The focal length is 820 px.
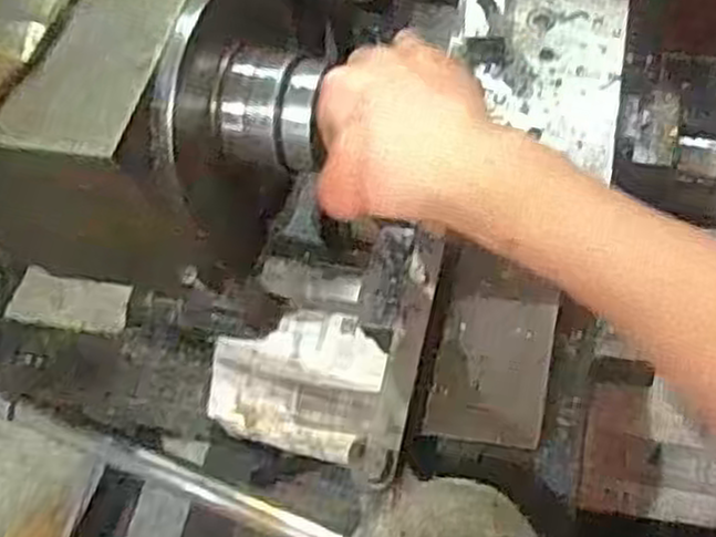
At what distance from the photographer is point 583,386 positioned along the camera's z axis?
469 mm

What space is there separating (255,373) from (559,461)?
0.907 feet

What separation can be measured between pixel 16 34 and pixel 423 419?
0.928ft

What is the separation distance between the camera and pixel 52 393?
74.6 cm

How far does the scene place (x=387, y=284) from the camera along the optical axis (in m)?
0.529

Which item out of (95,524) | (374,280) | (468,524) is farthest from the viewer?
(95,524)

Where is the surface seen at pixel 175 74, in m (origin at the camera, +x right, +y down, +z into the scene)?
(-0.088, -0.099, 0.434)

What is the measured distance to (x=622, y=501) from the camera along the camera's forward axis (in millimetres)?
588

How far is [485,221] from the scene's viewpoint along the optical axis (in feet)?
1.126

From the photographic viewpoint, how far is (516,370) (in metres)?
0.466

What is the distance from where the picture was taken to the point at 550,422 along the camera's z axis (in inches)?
18.09

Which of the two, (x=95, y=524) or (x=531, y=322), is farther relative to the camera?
(x=95, y=524)

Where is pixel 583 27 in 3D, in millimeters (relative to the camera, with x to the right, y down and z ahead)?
(142, -153, 494)

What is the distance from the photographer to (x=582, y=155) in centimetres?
46.3

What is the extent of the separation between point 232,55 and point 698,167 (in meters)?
0.305

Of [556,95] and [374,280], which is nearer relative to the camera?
[556,95]

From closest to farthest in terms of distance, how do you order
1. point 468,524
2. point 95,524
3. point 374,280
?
point 468,524 < point 374,280 < point 95,524

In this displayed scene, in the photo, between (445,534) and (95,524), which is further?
(95,524)

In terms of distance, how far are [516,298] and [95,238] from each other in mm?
301

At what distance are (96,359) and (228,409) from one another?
13.3 cm

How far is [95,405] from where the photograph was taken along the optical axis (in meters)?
0.738

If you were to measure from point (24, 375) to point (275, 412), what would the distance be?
0.208 m

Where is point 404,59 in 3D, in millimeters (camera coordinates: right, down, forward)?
(22, -99, 385)
